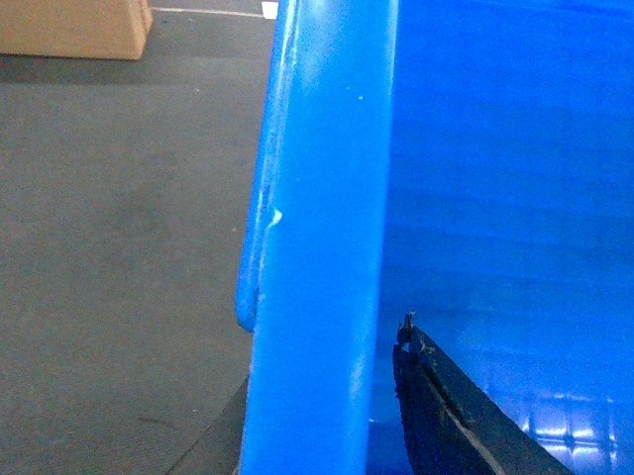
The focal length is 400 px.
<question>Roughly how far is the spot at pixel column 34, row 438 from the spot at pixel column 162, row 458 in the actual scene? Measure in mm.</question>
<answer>117 mm</answer>
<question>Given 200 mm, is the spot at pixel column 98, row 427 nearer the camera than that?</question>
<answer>no</answer>
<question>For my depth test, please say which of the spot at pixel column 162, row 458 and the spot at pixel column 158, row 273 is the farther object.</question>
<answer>the spot at pixel column 158, row 273</answer>
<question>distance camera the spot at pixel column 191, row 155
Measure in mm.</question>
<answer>569 mm</answer>
